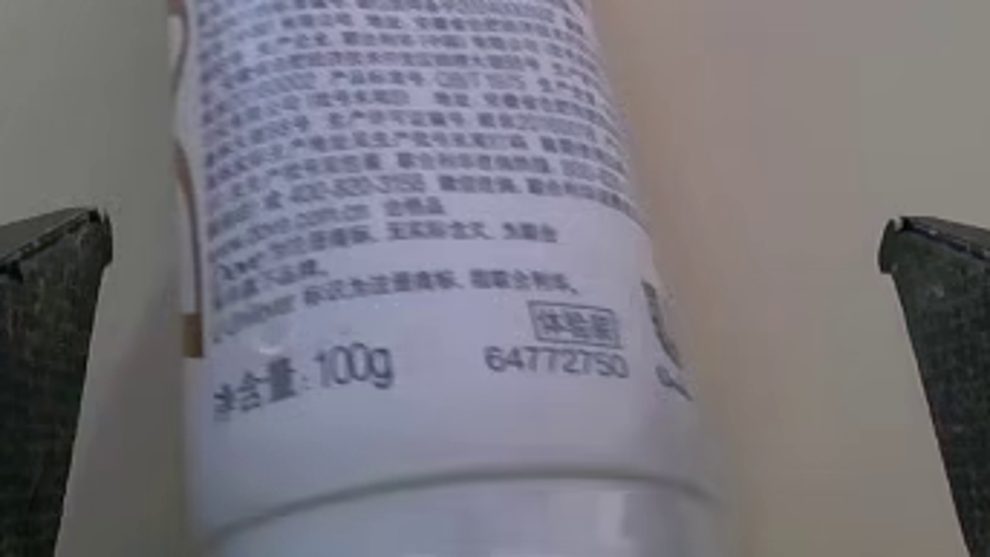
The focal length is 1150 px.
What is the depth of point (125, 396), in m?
0.10
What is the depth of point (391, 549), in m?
0.08
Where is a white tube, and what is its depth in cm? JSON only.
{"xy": [393, 154], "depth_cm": 10.0}
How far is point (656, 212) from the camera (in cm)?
12.6
